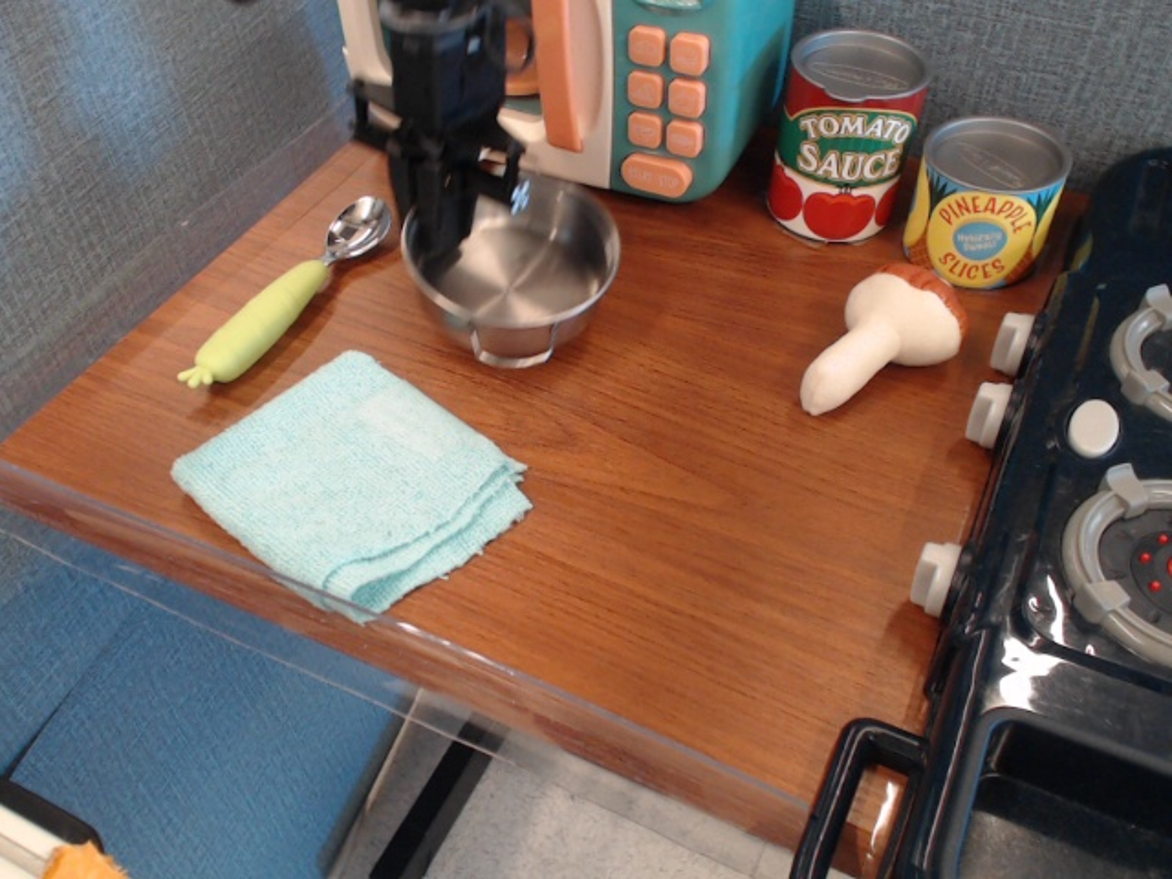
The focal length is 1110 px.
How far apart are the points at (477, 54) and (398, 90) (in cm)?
3.8
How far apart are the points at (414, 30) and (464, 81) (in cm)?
3.6
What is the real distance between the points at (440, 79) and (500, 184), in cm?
5.0
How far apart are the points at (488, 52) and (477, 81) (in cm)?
1.3
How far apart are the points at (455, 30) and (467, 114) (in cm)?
4.3
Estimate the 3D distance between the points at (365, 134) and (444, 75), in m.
0.071
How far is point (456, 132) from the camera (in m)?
0.481
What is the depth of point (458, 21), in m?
0.458
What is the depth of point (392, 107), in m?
0.500
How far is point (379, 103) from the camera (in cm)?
50.2
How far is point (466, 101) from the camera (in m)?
0.487
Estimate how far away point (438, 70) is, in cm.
46.6
